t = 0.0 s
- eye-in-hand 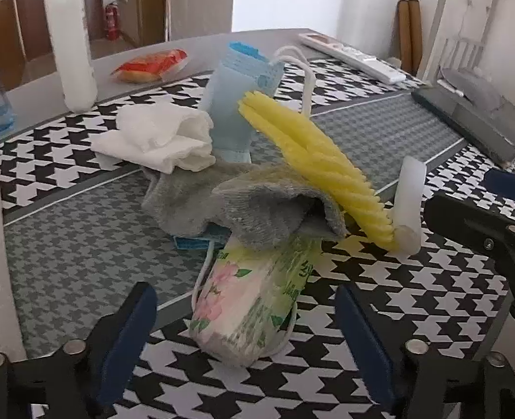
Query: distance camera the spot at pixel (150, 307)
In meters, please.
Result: 0.100
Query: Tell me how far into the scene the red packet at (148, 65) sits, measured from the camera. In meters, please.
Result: 0.290
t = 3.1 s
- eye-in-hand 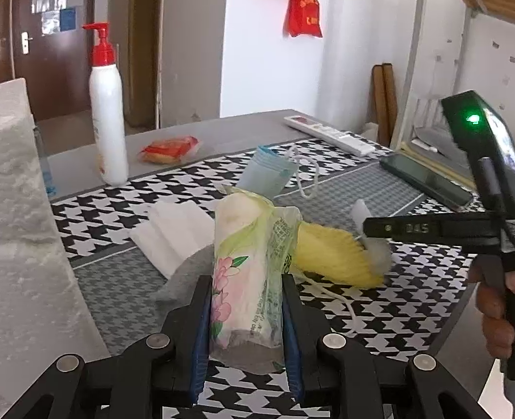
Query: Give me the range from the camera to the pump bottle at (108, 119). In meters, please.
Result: 0.299
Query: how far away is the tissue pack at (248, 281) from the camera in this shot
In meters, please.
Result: 0.103
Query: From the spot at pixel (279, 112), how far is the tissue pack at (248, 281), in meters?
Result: 0.626
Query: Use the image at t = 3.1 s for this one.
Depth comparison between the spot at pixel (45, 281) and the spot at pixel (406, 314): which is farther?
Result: spot at pixel (406, 314)
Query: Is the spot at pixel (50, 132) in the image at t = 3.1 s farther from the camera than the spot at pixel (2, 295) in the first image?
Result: Yes
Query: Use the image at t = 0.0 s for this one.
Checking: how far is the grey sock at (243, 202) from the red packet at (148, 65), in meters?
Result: 0.264
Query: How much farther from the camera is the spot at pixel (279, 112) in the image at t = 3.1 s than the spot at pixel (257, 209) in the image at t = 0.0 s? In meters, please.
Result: 0.562
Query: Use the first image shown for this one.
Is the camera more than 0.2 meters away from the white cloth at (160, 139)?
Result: No
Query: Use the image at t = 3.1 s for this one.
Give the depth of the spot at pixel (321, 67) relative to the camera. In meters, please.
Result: 1.706
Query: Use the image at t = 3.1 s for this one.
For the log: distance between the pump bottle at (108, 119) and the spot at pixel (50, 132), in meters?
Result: 3.035
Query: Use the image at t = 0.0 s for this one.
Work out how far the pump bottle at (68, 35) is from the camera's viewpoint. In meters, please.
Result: 0.196
